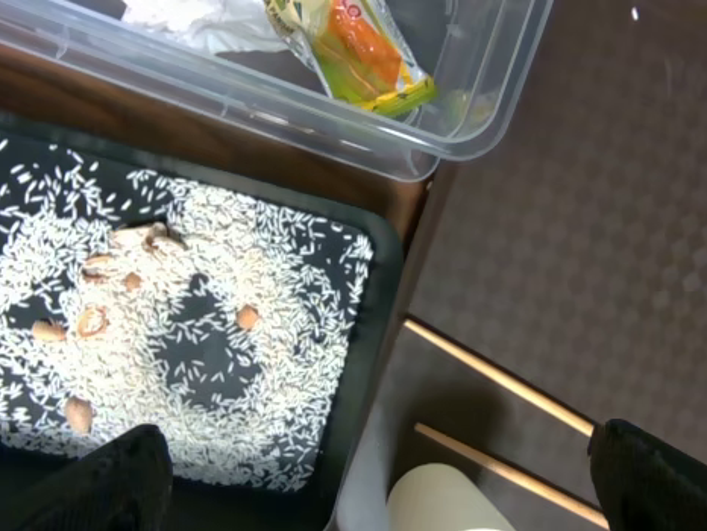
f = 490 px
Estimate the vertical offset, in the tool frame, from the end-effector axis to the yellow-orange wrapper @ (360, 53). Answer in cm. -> up 6.2 cm
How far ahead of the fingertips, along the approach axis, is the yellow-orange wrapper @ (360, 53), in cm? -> around 21.4 cm
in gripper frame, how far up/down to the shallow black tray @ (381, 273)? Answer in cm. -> down 5.6 cm
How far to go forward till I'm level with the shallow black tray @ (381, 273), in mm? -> around 191 mm
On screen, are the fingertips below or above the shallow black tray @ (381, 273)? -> below
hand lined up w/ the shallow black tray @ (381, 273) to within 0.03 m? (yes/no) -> no
